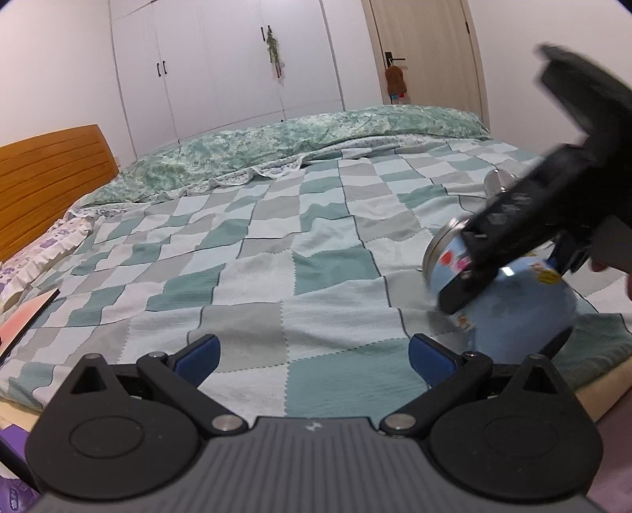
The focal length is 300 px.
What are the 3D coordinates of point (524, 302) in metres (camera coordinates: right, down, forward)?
(0.130, 0.028, 0.150)

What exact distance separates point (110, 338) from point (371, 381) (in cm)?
31.0

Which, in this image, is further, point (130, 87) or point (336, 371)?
point (130, 87)

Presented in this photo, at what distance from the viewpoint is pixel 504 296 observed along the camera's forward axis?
0.518 ft

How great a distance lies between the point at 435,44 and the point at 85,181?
8.531 ft

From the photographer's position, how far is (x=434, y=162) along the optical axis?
74.7cm

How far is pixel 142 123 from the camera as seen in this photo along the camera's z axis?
75.72 inches

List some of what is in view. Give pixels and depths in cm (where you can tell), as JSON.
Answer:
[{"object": "book", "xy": [23, 320]}, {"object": "rolled green quilt", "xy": [276, 149], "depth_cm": 100.2}, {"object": "checked bedspread", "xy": [276, 256], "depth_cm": 38.9}, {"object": "cup", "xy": [514, 311], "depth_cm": 15.2}, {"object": "wooden headboard", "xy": [47, 177]}]

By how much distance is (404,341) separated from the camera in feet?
0.728

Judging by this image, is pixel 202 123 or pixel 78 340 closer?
pixel 78 340

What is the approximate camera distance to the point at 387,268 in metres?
0.322

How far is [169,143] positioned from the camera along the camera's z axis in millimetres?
2020

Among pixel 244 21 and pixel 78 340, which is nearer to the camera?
pixel 78 340

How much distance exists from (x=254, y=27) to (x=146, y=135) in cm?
118.9

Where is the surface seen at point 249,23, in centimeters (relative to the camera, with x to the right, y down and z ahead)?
(-47.8, -170.5, 162.9)

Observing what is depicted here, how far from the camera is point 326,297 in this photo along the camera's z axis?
0.912 feet

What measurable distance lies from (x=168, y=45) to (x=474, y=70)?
241.2cm

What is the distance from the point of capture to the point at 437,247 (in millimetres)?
212
